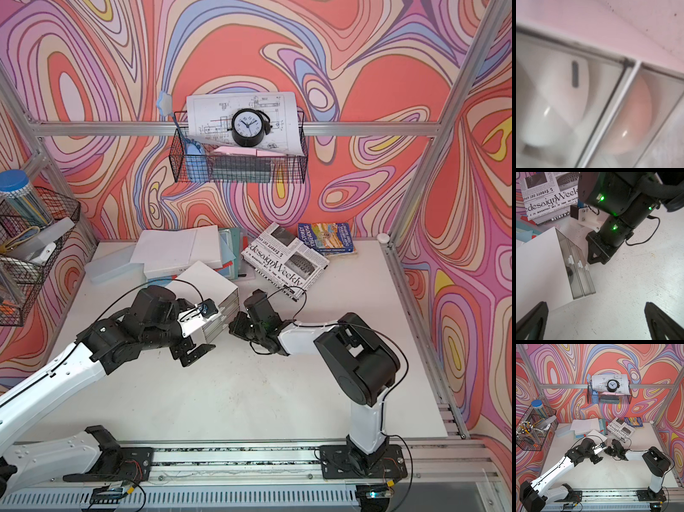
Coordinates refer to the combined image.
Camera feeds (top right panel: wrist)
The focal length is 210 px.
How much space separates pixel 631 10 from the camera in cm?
14.1

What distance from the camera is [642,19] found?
0.439 ft

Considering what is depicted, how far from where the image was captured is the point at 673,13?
117mm

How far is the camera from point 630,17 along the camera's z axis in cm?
14.1

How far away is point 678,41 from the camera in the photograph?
0.371 feet

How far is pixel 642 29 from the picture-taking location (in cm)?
13.3

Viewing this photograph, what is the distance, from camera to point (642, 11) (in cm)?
13.5

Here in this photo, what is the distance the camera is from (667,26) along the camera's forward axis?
0.120 metres

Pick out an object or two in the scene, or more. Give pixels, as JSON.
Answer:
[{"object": "smooth white earphone cases", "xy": [552, 99]}, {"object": "pale pink earphone case", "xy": [635, 115]}]
